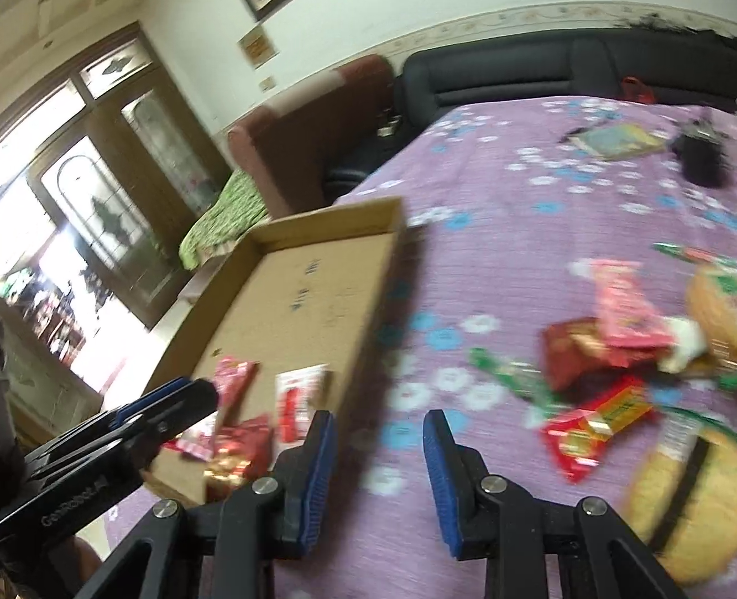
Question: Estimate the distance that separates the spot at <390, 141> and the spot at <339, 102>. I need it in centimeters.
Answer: They're about 30.5 centimeters apart.

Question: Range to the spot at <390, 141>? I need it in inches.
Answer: 53.5 inches or so.

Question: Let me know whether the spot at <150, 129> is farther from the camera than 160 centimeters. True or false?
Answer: true

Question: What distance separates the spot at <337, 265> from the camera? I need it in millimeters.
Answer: Somewhere near 328 millimeters.

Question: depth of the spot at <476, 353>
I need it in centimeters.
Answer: 20.0 centimeters from the camera.

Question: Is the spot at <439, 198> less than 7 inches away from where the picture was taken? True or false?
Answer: false

